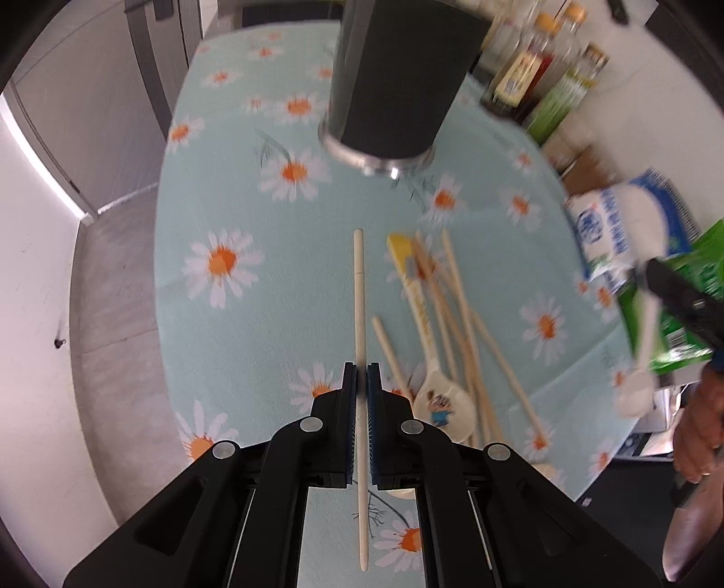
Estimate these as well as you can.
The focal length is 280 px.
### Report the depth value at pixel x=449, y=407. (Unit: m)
About 0.178 m from the camera.

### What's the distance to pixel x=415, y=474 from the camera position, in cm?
The camera is 6.5 cm from pixel x=415, y=474.

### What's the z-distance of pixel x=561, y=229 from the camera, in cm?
26.3 cm, roughly.

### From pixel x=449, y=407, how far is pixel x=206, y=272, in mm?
I get 197 mm.

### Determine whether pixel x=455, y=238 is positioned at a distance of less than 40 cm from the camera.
Yes.

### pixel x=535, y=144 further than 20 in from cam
No.

